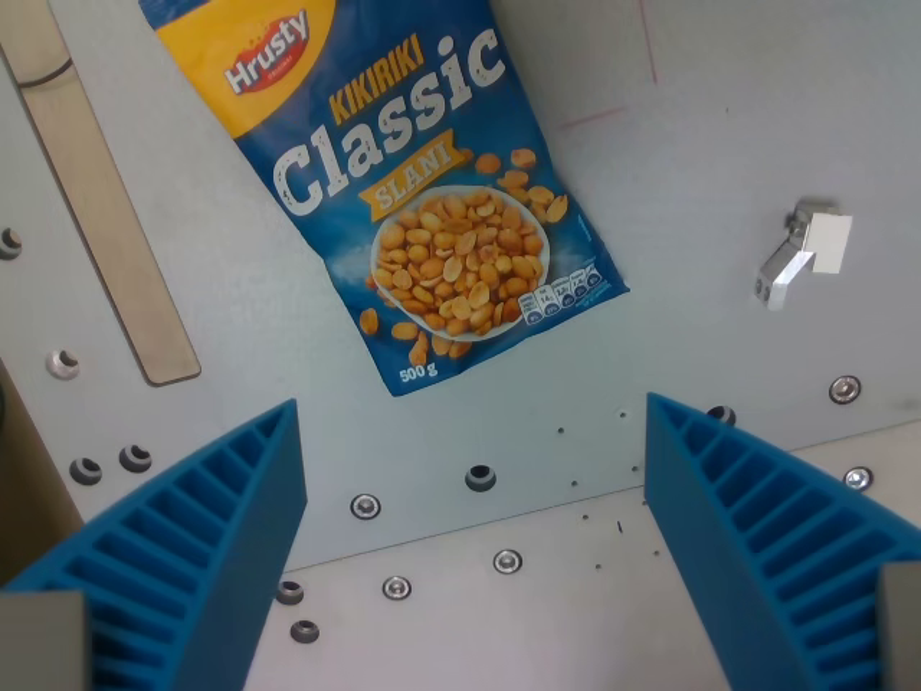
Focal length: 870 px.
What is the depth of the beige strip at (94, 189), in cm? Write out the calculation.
Physical span ≈ 3.0 cm
Opposite edges: (68, 201), (121, 178)
Span in the image = √((121 − 68)² + (201 − 178)²) = 58 px
Depth = focal length × physical span / span in the image = 870 × 3.0 / 58 = 45.0 cm
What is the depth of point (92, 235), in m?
0.45
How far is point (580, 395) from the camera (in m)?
0.49
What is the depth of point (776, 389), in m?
0.49
